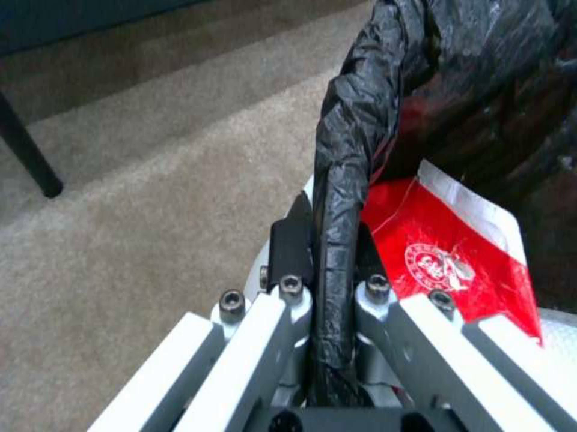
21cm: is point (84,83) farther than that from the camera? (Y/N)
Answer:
Y
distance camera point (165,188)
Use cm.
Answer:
Approx. 46.8cm
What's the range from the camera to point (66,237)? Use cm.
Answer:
Approx. 40.9cm
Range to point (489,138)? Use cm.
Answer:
Approx. 18.9cm
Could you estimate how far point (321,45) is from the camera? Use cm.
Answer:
Approx. 68.8cm
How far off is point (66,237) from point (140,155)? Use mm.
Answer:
Approx. 140mm
